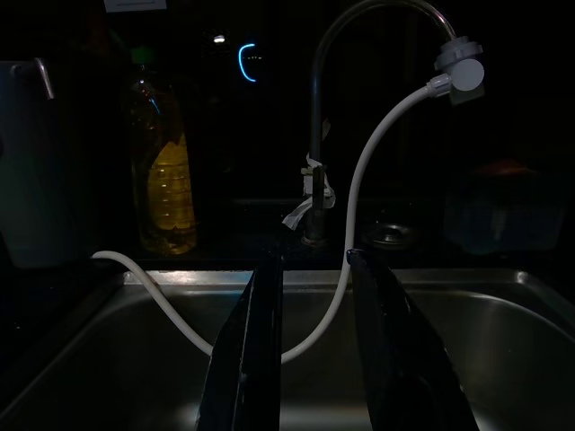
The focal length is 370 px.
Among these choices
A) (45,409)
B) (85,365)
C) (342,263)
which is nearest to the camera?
(45,409)

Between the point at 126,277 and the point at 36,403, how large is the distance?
18.2cm

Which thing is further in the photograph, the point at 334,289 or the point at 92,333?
the point at 334,289

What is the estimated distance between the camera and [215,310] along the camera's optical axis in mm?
464

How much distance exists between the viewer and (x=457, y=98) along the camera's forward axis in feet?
1.17

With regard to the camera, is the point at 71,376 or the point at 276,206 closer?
the point at 71,376

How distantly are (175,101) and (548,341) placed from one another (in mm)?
506

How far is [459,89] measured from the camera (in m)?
0.34

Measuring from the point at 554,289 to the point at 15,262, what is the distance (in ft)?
2.13

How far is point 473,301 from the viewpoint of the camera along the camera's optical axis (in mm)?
441

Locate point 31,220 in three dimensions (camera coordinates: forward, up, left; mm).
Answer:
(434, -22, 305)

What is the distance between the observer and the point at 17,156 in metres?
0.41

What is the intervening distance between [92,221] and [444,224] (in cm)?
48.8

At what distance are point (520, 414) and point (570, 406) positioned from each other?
0.229 ft

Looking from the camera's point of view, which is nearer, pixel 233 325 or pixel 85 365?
pixel 233 325

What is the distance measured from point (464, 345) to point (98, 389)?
43.2cm

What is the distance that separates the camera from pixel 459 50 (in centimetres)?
35.1

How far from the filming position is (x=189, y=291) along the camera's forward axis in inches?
18.27

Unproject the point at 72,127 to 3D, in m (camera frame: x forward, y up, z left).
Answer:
(0.446, 0.092, 0.263)

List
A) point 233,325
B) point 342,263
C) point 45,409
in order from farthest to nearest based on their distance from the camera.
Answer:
point 342,263 → point 45,409 → point 233,325

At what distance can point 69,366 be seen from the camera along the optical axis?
0.36 m

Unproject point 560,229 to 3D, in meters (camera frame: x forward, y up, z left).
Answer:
(0.469, -0.036, -0.354)

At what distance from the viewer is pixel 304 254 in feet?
1.62
